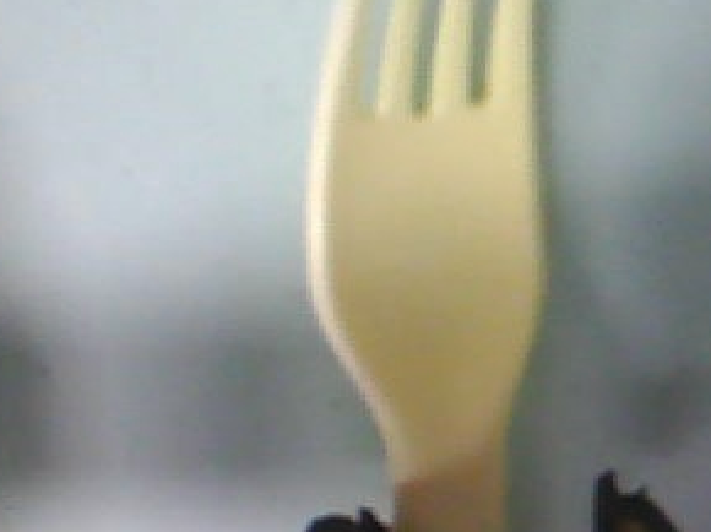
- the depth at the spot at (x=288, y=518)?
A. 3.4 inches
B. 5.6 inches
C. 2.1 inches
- B.
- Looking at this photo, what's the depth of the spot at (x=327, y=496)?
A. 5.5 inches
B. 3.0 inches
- A.
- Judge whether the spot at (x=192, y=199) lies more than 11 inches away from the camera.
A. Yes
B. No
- B.
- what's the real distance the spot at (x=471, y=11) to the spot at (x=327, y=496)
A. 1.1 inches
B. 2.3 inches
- B.
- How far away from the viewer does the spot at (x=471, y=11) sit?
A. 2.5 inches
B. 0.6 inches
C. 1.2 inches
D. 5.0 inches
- D.
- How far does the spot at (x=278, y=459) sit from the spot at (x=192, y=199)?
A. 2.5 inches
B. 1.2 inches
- B.
